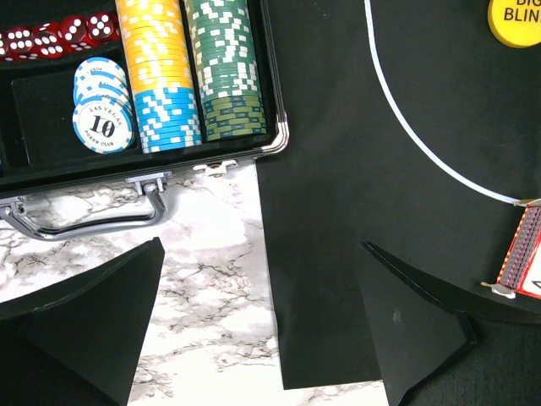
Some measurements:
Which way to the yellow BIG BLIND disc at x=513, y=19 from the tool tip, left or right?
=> Hmm, right.
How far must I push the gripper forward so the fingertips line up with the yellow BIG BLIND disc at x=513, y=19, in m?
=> Approx. 0.172m.
